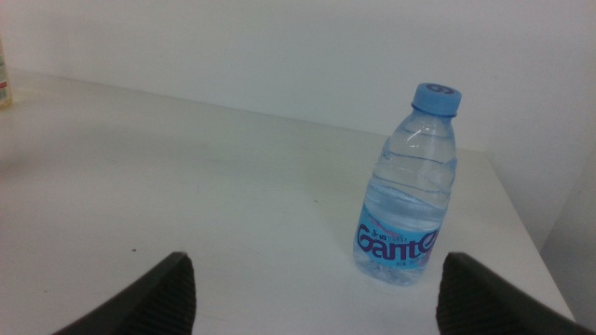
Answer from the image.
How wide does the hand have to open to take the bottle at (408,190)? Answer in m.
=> around 0.060 m
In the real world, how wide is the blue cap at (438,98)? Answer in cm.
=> around 3.1 cm
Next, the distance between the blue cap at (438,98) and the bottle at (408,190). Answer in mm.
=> around 71 mm
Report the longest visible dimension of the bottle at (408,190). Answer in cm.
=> around 16.3 cm
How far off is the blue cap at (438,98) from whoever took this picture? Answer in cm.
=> around 29.0 cm
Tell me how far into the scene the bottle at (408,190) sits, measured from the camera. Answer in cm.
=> around 31.6 cm
